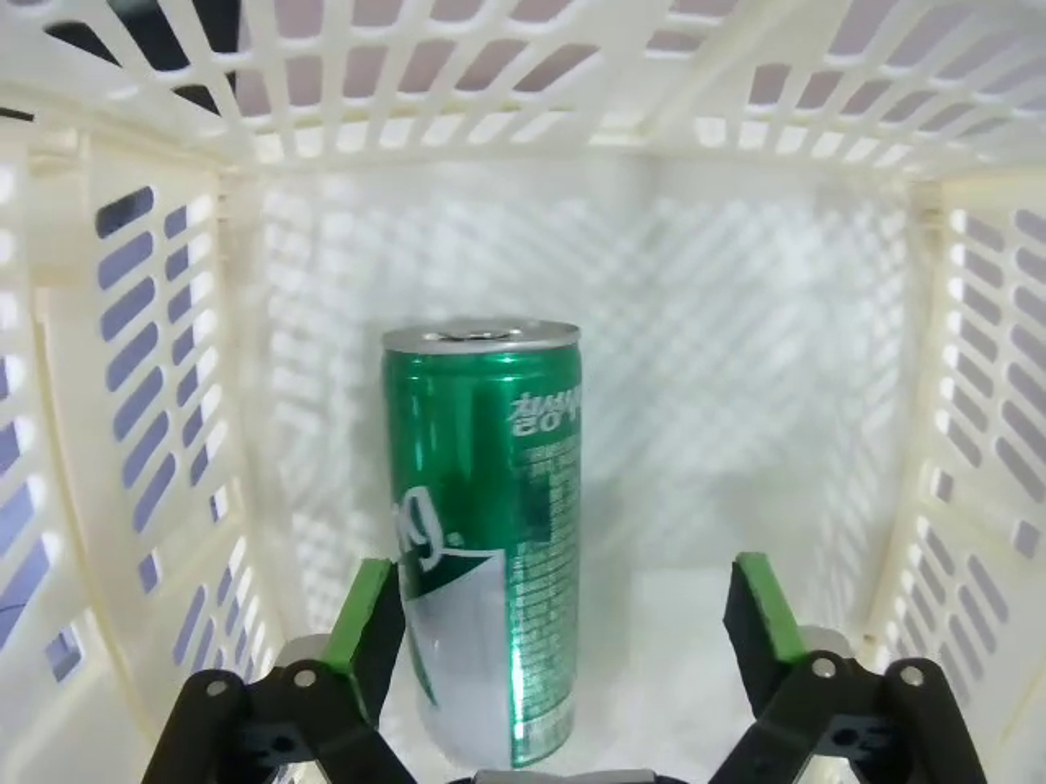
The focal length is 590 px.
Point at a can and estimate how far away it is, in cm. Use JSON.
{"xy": [482, 541], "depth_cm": 13.7}
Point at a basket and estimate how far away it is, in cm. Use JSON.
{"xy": [133, 410], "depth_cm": 11.6}
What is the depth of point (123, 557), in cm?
10.8
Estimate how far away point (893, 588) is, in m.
0.191
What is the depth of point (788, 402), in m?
0.182
